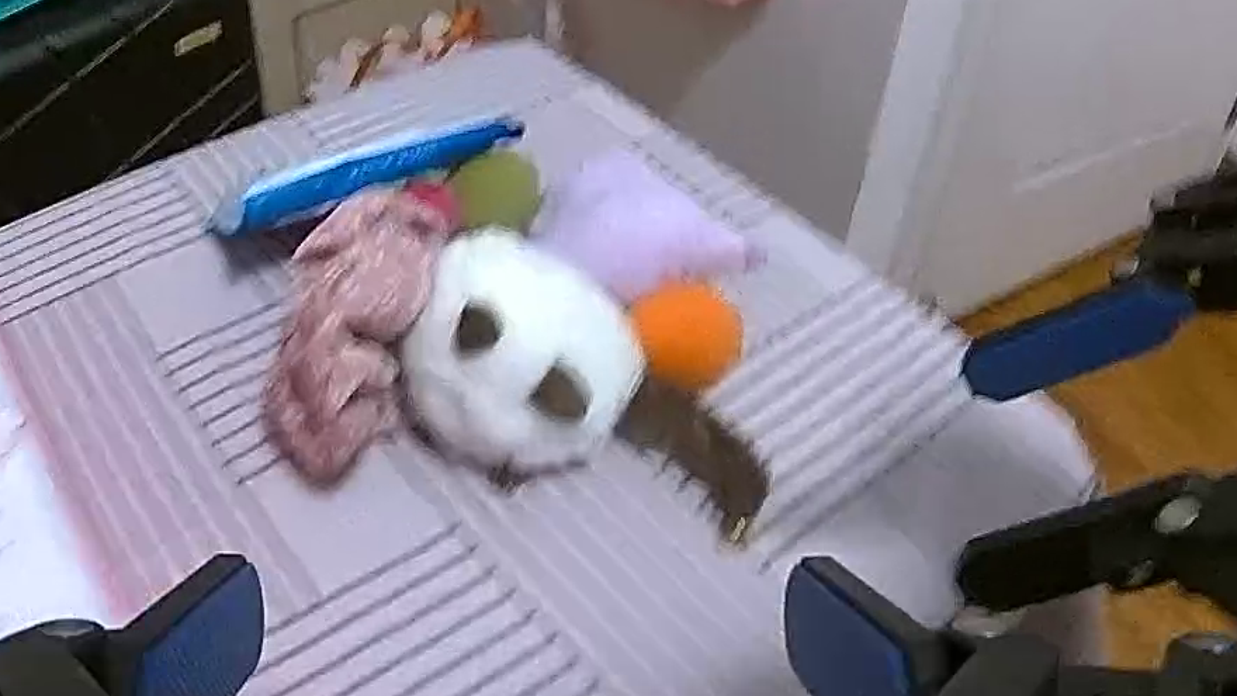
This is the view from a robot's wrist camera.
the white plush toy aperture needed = 7.4 cm
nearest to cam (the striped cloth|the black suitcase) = the striped cloth
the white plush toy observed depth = 33.4 cm
